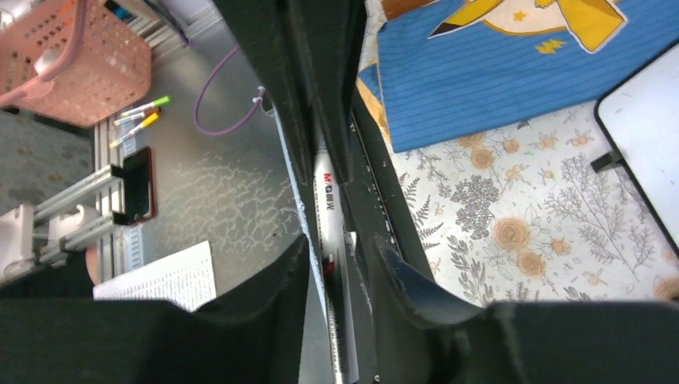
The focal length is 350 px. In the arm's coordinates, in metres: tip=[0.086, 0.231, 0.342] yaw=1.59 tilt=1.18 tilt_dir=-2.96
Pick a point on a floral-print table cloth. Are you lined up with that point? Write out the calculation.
Floral-print table cloth: at (538, 230)
Where the gripper would land if lowered straight down: (340, 238)
Gap right in the picture: about 0.118 m
Gap up in the picture: about 0.050 m
Picture right, in the arm's axes = (cos(yaw), sin(yaw)) = (cos(1.59), sin(1.59)) = (-0.019, 1.000)
Picture up, in the arm's axes = (-sin(yaw), cos(yaw)) = (-1.000, -0.019)
Move = gap right * picture right + gap up * picture up = 0.118 * (-0.019, 1.000) + 0.050 * (-1.000, -0.019) = (-0.052, 0.117) m
New position = tip + move = (0.086, 0.231) + (-0.052, 0.117) = (0.034, 0.348) m
Distance to move = sqrt((-0.052)^2 + 0.117^2) = 0.128 m
Lined up (within 0.02 m)? 0.128 >= 0.02, so no
